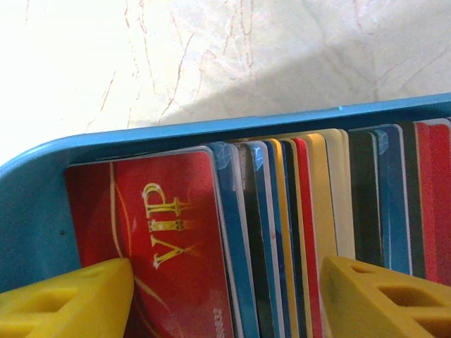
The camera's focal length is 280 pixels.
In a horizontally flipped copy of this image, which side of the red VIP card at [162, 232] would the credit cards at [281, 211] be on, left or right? left
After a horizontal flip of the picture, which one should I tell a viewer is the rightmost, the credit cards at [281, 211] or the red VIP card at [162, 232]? the red VIP card
